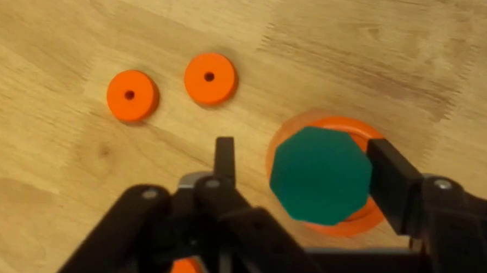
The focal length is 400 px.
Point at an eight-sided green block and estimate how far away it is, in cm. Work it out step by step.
Position in the image: (321, 170)
Opposite edges: (313, 222), (329, 129)
Size in the image = sqrt((329 - 313)^2 + (222 - 129)^2) = 94 px
Real size ≈ 4.5 cm
Depth = focal length * real size / size in the image = 400 * 4.5 / 94 = 19.1 cm
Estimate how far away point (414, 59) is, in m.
0.269
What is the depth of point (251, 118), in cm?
28.2
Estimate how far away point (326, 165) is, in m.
0.185
